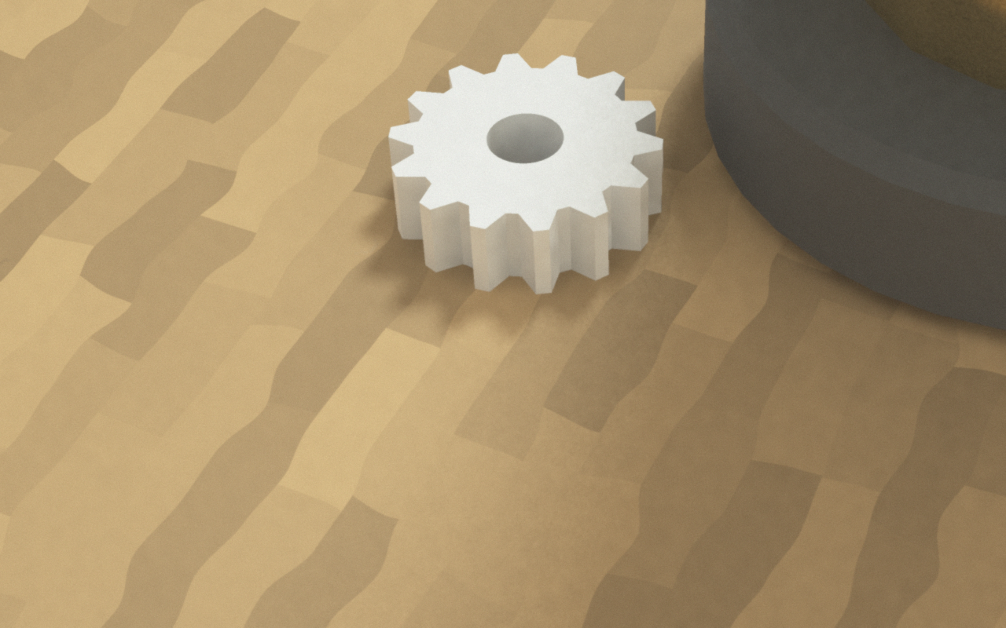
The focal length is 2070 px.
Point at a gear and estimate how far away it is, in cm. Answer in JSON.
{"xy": [537, 202], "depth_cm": 38.5}
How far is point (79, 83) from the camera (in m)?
0.443
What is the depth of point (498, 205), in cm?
38.5
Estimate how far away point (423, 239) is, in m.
0.393
